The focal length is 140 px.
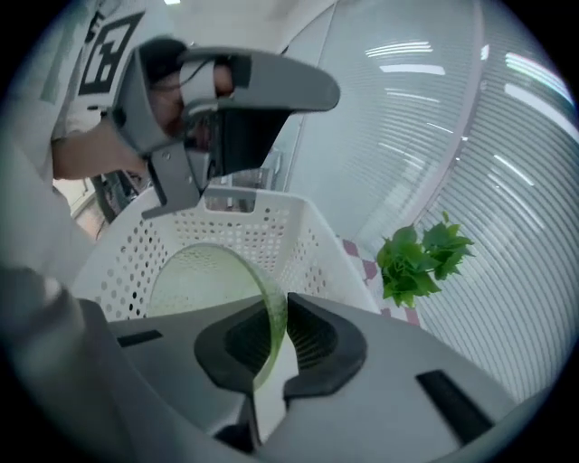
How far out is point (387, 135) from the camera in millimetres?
429

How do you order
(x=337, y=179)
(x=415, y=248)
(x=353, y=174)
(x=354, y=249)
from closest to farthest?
1. (x=415, y=248)
2. (x=354, y=249)
3. (x=353, y=174)
4. (x=337, y=179)

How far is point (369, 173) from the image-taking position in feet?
1.794

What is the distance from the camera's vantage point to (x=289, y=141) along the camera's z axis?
126.1 cm

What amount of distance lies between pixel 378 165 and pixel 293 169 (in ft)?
2.839

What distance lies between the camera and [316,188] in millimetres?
940

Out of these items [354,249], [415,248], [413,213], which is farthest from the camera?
[354,249]

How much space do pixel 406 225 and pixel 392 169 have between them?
229 mm

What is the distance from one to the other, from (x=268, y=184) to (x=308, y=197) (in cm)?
91.6

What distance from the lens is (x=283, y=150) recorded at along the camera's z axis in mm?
1401

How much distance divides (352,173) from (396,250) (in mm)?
512

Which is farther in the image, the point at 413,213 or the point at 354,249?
the point at 354,249

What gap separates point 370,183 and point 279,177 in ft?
3.984

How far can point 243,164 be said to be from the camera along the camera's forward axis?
0.129m

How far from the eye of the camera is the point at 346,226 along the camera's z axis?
0.714 meters

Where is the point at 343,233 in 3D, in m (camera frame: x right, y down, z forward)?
(0.304, 0.027, 0.738)

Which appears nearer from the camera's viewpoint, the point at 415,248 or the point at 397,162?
the point at 415,248

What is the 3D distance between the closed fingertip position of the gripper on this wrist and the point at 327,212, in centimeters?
80.1

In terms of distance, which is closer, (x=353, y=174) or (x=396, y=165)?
(x=396, y=165)

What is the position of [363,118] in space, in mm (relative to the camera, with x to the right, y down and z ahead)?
(363, -541, 515)

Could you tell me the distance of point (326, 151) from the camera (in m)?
0.798

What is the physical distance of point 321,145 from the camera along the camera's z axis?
2.722 ft

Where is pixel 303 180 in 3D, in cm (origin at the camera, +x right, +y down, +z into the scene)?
(11.7, -40.1, 108.6)

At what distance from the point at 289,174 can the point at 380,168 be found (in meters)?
0.969

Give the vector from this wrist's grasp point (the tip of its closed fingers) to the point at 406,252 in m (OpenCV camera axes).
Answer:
(0.262, -0.001, 0.135)
